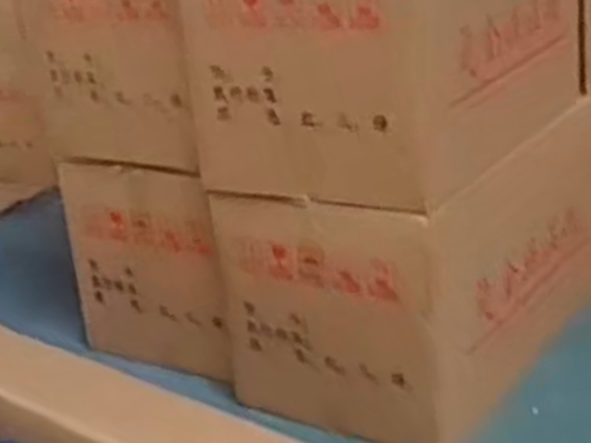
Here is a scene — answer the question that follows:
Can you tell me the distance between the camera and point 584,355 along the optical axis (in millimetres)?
1785

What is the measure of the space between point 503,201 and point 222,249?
1.514 feet

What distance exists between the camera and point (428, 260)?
1.487 m

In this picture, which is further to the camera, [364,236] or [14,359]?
[364,236]

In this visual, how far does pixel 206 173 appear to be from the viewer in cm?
165.4

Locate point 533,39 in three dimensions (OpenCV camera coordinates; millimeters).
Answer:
(383, -293, 1647)

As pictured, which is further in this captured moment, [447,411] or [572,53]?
[572,53]

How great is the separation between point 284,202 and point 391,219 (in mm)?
188

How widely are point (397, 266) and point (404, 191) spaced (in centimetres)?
11.7

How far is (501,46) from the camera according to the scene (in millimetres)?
1566

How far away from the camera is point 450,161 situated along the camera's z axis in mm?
1510

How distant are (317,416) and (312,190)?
0.373m

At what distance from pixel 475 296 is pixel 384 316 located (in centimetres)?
15.5

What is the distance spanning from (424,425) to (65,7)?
904mm

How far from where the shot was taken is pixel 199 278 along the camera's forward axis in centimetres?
183.0

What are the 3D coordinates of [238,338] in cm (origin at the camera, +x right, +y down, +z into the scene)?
(-9.4, 19.4, 170.8)

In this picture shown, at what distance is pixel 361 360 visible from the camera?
158.4 centimetres

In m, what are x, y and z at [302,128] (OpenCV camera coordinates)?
(0.010, -0.138, 1.509)

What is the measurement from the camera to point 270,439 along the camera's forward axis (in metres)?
1.137

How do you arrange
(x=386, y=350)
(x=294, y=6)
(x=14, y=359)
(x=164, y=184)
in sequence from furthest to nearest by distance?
(x=164, y=184), (x=386, y=350), (x=294, y=6), (x=14, y=359)

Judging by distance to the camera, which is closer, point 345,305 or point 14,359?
point 14,359

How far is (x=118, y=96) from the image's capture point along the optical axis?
5.637 ft

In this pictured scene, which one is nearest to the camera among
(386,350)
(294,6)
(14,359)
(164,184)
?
(14,359)
